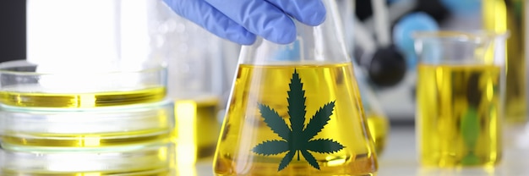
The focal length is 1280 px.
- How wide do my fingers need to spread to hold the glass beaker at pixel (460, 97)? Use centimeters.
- 5.8 centimetres.
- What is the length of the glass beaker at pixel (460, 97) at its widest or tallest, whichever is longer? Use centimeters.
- 9.2 centimetres.
